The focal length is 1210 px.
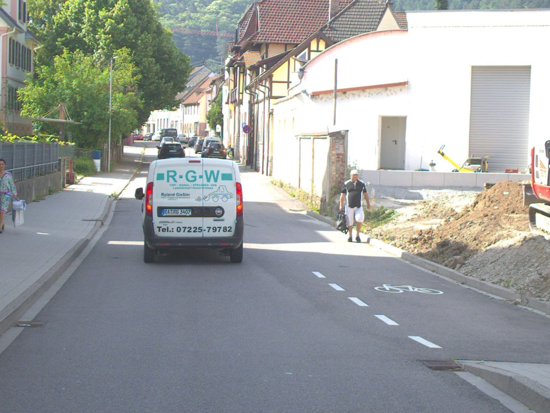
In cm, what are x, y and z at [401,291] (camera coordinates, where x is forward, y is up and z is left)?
(1765, -123, -184)

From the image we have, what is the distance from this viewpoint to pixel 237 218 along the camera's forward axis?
20.5m

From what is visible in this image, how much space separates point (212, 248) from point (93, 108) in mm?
48292

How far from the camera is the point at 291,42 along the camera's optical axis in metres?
74.2

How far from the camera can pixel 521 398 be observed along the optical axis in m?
8.66

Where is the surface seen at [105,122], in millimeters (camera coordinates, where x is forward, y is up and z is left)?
(67092, 4623, 9451)

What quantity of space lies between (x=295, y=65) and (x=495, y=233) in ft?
159

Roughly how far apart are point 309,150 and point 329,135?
21.0 ft

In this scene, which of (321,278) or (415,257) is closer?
(321,278)

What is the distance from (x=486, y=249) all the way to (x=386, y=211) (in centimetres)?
1082

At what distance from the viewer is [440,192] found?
37005 mm

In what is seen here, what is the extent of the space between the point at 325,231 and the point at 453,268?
10.7m

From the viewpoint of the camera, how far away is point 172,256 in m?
20.9

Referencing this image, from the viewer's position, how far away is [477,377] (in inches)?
383

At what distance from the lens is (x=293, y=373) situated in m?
9.61

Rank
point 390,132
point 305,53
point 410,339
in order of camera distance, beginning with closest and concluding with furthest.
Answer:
1. point 410,339
2. point 390,132
3. point 305,53

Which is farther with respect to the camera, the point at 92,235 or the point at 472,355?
the point at 92,235

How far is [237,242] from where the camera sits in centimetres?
2041

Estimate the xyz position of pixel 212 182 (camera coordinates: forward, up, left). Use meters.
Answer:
(20.45, 0.40, 1.05)

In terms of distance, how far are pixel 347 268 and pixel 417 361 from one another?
1098 centimetres

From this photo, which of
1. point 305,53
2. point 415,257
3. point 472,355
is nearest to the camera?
point 472,355

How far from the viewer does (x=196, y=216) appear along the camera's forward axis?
20.2 meters

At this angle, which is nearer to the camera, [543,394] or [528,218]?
[543,394]
